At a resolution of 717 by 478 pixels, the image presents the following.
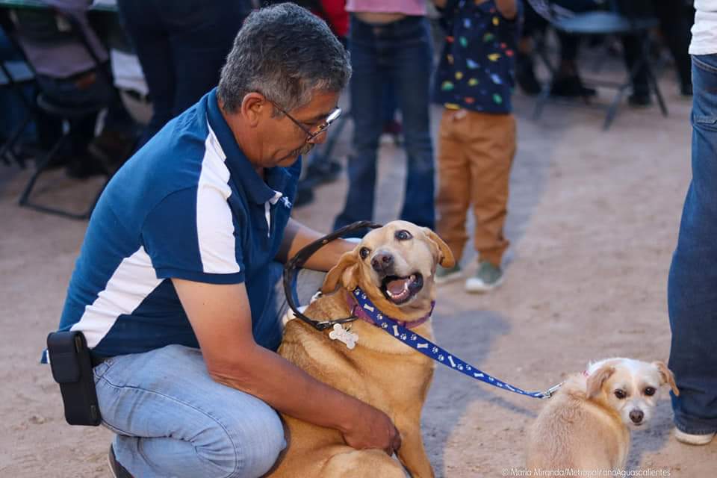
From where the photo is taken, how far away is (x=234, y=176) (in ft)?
8.46

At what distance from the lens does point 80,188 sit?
666cm

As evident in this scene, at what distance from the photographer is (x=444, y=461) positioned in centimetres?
330

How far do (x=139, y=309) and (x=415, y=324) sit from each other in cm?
92

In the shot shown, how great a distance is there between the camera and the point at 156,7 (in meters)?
4.75

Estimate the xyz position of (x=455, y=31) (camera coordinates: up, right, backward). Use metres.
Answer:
(1.15, 0.54, -4.84)

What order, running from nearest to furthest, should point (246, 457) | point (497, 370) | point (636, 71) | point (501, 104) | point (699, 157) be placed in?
point (246, 457)
point (699, 157)
point (497, 370)
point (501, 104)
point (636, 71)

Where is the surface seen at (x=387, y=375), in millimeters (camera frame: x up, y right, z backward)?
(-446, 94, -2855)

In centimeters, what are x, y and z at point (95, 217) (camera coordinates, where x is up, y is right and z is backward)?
(7, -81, -269)

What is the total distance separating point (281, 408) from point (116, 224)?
743mm

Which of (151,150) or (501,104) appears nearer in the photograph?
(151,150)

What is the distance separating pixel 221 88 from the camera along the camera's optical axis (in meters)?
2.63

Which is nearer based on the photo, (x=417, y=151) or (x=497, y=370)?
(x=497, y=370)

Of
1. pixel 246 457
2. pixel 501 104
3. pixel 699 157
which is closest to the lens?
pixel 246 457

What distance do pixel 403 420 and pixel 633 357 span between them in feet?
5.18

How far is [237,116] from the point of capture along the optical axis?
103 inches

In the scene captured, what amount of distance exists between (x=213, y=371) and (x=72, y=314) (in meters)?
0.52

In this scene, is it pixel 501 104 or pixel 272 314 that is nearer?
pixel 272 314

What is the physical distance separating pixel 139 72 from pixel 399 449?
3952 mm

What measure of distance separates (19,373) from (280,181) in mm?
1890

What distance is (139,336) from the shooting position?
108 inches

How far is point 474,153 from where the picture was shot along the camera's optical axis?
4875mm

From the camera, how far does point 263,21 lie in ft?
8.36
